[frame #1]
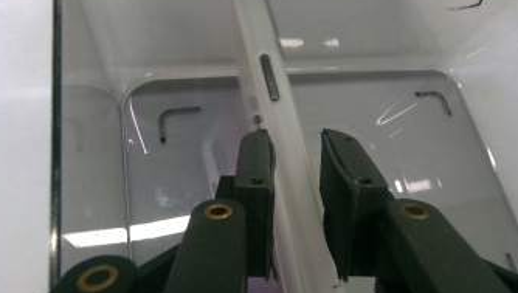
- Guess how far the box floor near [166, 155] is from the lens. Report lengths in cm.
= 17.0
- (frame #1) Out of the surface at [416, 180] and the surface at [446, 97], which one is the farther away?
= surface at [446, 97]
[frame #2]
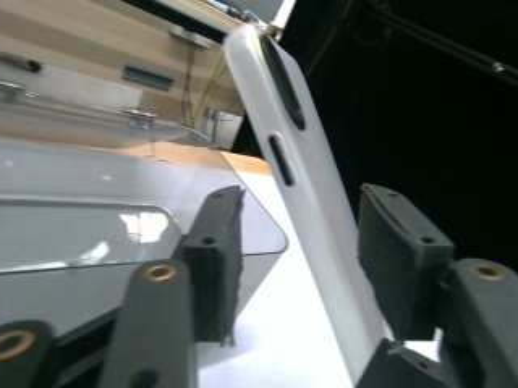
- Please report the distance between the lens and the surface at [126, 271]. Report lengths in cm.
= 17.3
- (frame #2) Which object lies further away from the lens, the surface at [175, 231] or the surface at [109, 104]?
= surface at [109, 104]
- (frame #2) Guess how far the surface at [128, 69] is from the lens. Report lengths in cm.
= 138.1
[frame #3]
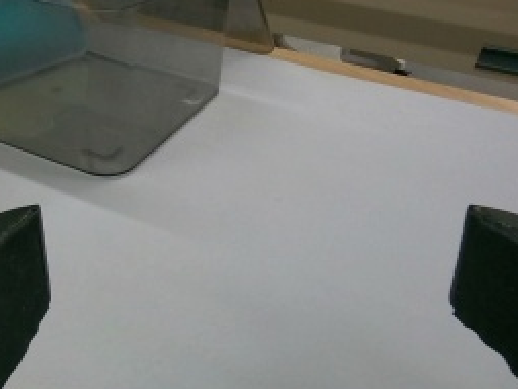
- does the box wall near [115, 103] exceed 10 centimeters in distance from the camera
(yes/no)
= yes
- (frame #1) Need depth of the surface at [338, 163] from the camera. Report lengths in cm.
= 8.9
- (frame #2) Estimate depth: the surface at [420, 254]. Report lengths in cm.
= 7.4
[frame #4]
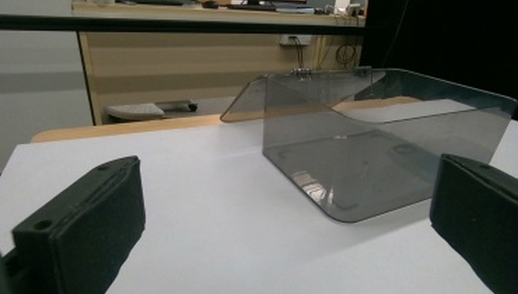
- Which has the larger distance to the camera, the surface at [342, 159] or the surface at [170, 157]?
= surface at [170, 157]
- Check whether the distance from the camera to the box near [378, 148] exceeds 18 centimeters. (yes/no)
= yes
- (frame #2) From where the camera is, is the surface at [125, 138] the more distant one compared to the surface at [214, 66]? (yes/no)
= no
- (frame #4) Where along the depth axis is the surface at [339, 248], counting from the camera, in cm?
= 24.4
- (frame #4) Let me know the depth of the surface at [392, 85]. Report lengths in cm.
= 45.3
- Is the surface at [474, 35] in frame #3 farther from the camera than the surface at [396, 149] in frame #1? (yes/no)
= yes
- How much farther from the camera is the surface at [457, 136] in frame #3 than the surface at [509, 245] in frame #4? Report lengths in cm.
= 29.9
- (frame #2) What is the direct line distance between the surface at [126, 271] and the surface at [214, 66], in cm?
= 149.0
